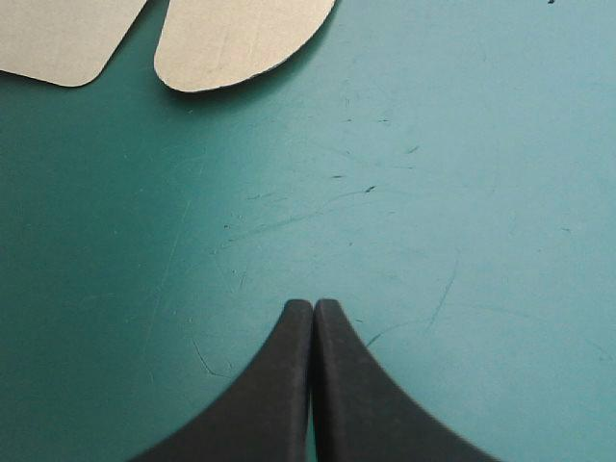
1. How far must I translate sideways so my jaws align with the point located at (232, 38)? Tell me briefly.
Approximately 4.4 centimetres left.
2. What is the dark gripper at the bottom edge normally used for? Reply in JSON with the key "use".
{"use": "gripping and picking up objects"}
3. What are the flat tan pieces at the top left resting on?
The flat tan pieces are resting on a teal-green surface.
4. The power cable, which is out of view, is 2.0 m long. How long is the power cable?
The power cable is 2.0 m long.
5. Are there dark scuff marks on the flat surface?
Yes, there are several.
